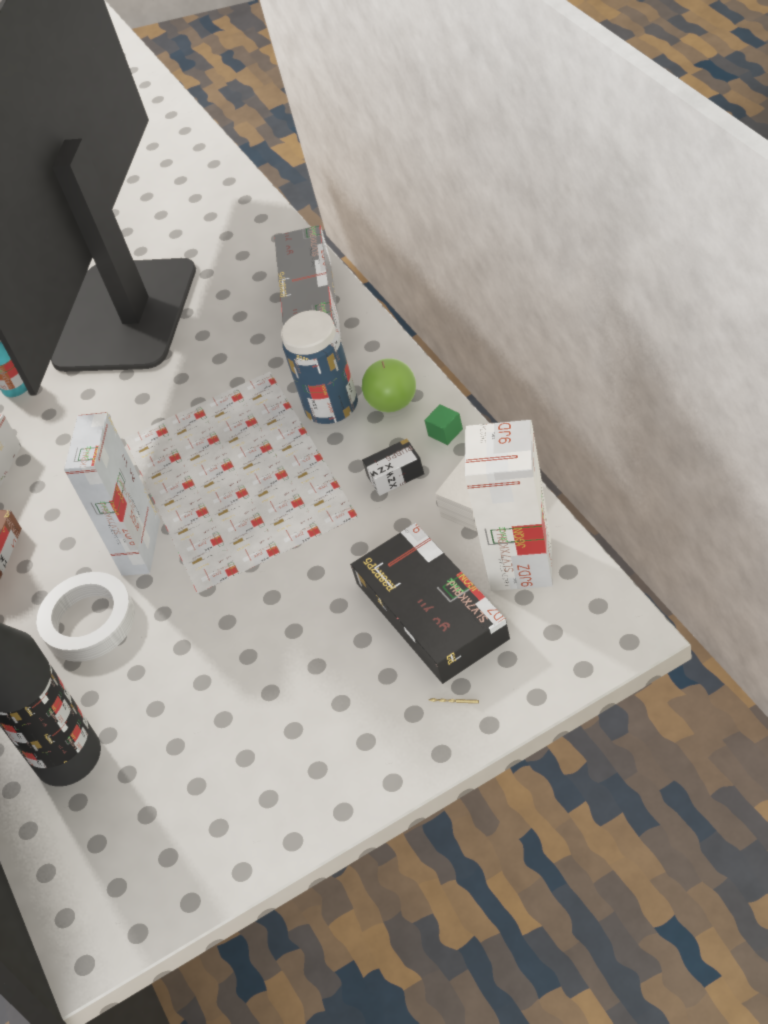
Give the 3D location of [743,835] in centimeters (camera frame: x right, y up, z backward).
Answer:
(53.4, -48.1, -213.5)

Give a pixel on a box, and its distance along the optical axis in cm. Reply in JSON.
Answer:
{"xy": [112, 493], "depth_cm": 161.3}

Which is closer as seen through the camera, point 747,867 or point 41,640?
point 41,640

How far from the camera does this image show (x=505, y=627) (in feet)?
5.030

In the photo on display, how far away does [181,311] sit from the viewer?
2007 mm

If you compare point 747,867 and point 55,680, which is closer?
point 55,680

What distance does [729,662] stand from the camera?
228.5 cm

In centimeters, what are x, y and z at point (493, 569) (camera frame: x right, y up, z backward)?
(11.9, -6.3, -156.8)

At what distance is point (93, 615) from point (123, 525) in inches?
4.84

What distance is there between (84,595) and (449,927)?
809 millimetres

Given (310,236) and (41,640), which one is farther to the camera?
(310,236)

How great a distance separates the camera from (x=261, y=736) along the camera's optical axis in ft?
5.035

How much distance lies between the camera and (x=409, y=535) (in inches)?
63.84

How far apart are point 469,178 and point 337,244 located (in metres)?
0.968

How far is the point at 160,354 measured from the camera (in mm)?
1948

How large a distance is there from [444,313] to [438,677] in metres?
1.320

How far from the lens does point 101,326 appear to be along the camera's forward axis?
2.011 metres

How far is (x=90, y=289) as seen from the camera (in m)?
2.069
